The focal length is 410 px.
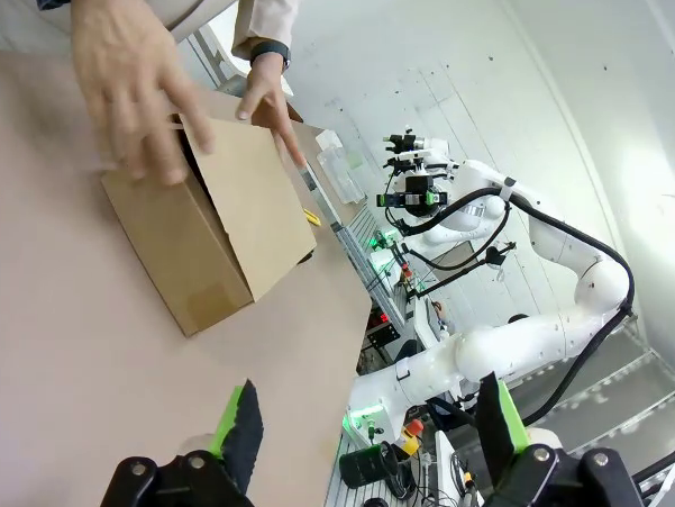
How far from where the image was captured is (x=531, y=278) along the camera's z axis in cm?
341.8

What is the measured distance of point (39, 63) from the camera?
318 millimetres

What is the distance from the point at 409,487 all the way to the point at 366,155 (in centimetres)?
278.0

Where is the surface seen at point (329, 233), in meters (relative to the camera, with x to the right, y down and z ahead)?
(-0.019, -0.049, 0.986)

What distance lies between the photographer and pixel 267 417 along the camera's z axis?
41.8cm

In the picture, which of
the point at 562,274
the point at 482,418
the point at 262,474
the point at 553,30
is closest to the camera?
the point at 482,418

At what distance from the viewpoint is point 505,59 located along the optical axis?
2.928 m

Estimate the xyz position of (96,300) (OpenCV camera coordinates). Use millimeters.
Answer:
(-196, 37, 290)

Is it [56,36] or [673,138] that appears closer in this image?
[56,36]

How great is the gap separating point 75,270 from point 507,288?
11.996 feet

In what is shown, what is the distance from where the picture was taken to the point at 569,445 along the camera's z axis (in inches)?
103.06

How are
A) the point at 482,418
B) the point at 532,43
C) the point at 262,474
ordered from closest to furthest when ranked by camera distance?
the point at 482,418 < the point at 262,474 < the point at 532,43

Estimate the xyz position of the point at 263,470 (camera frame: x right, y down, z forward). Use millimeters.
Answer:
(-75, 215, 363)

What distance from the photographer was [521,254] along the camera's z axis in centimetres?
337.8

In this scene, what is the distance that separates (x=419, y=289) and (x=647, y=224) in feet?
6.237

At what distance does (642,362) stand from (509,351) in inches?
127.77

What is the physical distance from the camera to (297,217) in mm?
536

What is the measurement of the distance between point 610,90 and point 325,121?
224.3 centimetres

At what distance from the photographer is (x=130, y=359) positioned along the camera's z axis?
29.5 cm

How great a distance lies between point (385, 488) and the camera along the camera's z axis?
2.844 feet

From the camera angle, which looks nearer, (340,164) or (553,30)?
(340,164)

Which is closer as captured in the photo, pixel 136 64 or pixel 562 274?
pixel 136 64

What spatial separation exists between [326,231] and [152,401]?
71.6 cm
